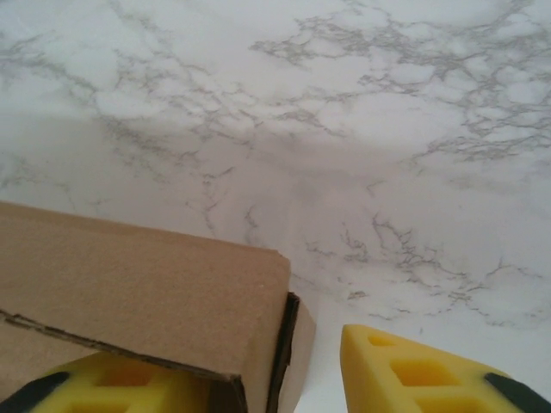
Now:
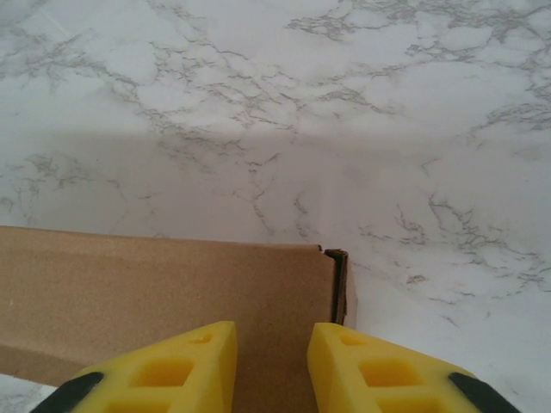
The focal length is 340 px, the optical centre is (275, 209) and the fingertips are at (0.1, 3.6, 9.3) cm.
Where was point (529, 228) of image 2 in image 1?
[459, 250]
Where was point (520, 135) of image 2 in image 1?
[455, 164]
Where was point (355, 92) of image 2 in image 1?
[311, 114]
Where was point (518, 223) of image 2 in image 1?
[451, 245]
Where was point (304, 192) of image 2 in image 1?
[256, 206]
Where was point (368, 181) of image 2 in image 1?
[318, 199]
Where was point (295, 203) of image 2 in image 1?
[246, 217]
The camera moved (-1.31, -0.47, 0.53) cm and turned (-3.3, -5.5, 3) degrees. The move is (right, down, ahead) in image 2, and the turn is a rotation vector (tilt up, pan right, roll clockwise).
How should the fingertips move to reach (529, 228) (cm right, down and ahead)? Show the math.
In image 1: (459, 250)
Lens distortion: small
With the camera's turn undone = (459, 250) rotated by (3.3, 5.5, -3) degrees = (504, 221)
Shift in x = 504 − 529 = -25 px
Pixels from centre = 504 − 275 = 229 px
Depth = (focal length × move right − pixels from centre × move ahead) ÷ shift = (340 × (-1.31) − 229 × 0.53) ÷ (-25) = (-445.4 − 121.37) ÷ (-25) = -566.77 ÷ (-25) = 22.7 cm
Right of the camera ≈ 17.2 cm
Down from the camera ≈ 1.3 cm
From the fingertips = (right, down, depth) − fingertips = (17.2, 1.3, 22.7) − (0.1, 3.6, 9.3) = (17.1, -2.3, 13.4) cm
Between the fingers? no
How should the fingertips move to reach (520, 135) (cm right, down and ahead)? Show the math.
In image 1: (455, 164)
Lens distortion: small
With the camera's turn undone = (455, 164) rotated by (3.3, 5.5, -3) degrees = (498, 130)
Shift in x = 498 − 520 = -22 px
Pixels from centre = 498 − 275 = 223 px
Depth = (focal length × move right − pixels from centre × move ahead) ÷ shift = (340 × (-1.31) − 223 × 0.53) ÷ (-22) = (-445.4 − 118.19) ÷ (-22) = -563.59 ÷ (-22) = 25.6 cm
Right of the camera ≈ 18.7 cm
Down from the camera ≈ -5.6 cm
From the fingertips = (right, down, depth) − fingertips = (18.7, -5.6, 25.6) − (0.1, 3.6, 9.3) = (18.6, -9.2, 16.3) cm
Between the fingers? no
